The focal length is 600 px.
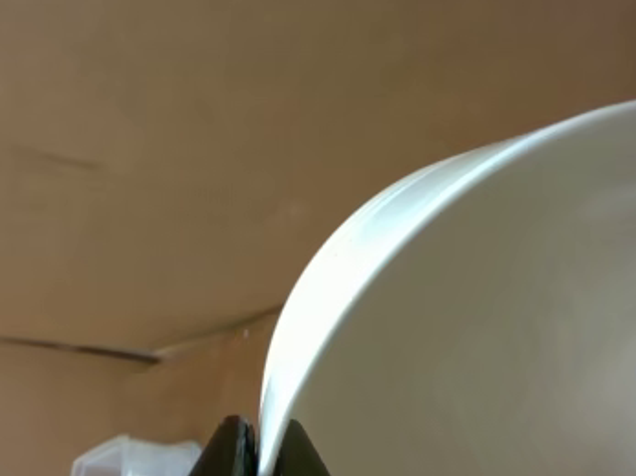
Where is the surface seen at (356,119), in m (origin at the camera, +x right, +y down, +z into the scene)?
(0.020, -0.063, 0.322)

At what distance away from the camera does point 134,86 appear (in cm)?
29.0

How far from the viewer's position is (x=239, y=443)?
0.268 ft

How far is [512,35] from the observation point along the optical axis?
0.870ft

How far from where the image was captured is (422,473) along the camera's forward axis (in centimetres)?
13.0

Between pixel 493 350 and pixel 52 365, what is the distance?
1086 mm

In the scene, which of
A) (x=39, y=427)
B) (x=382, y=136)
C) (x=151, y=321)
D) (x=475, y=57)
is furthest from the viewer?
(x=39, y=427)

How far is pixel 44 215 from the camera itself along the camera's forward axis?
0.430 m

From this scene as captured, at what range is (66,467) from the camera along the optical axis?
40.83 inches

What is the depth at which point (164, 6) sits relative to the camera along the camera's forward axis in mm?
242

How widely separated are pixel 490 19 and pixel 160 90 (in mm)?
157

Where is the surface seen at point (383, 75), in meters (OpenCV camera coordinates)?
(0.031, -0.078, 0.288)

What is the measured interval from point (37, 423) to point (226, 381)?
1.610 ft

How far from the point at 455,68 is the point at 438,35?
0.026 meters

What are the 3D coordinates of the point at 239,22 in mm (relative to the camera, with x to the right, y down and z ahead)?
(-34, -93, 253)

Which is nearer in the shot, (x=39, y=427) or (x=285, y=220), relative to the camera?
(x=285, y=220)

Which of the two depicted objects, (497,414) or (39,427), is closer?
(497,414)

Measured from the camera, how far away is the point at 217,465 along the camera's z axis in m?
0.074

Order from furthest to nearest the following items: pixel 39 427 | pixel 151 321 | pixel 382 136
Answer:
pixel 39 427 → pixel 151 321 → pixel 382 136

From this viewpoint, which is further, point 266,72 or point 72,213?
point 72,213

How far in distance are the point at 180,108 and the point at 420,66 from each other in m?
0.124

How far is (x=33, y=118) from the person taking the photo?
0.312 meters

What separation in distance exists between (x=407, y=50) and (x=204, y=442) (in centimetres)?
64.4
